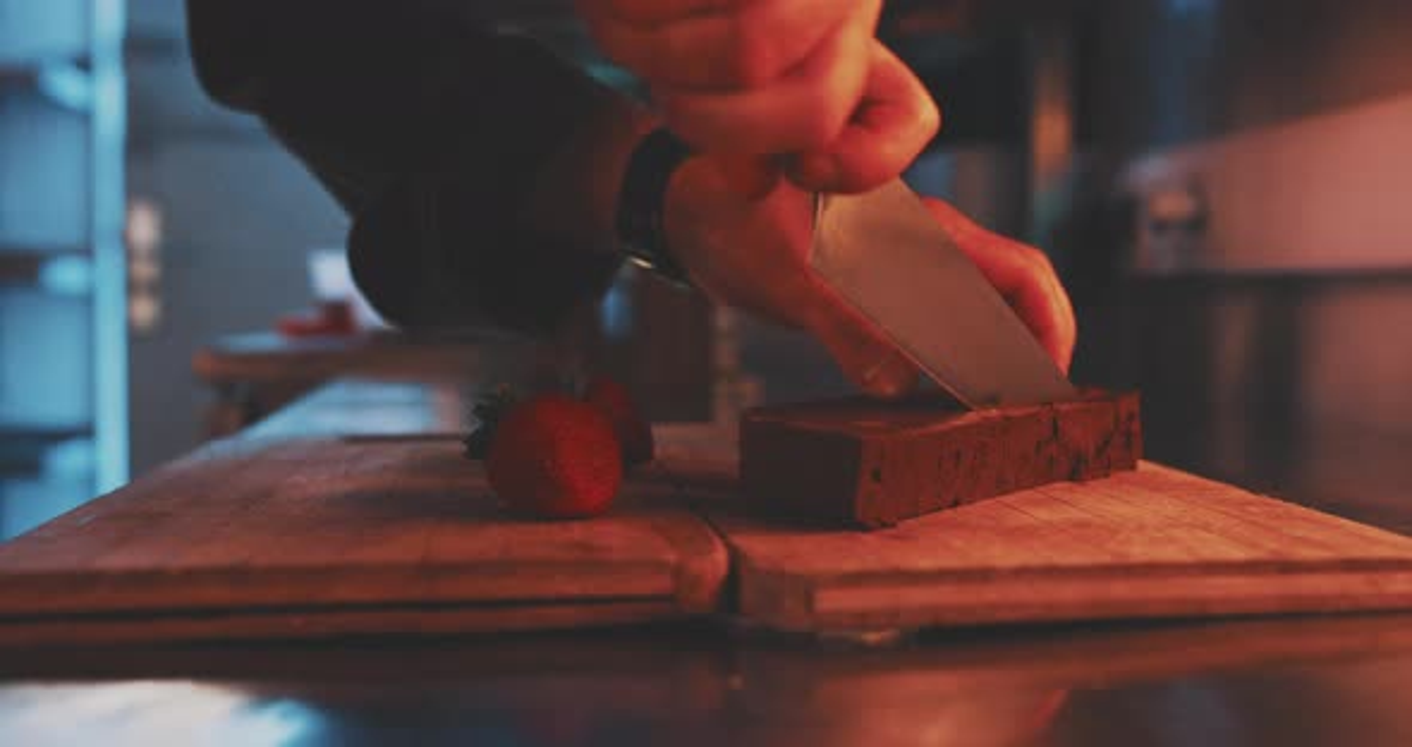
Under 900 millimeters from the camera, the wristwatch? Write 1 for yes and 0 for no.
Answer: 1
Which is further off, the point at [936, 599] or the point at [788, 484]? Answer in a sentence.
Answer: The point at [788, 484] is deeper.
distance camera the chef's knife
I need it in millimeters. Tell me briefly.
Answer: Roughly 504 millimeters.
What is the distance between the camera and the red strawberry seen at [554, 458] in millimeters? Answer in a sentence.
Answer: I'd estimate 444 millimeters.
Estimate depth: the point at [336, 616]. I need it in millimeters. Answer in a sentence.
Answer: The camera is 389 millimeters from the point at [336, 616].
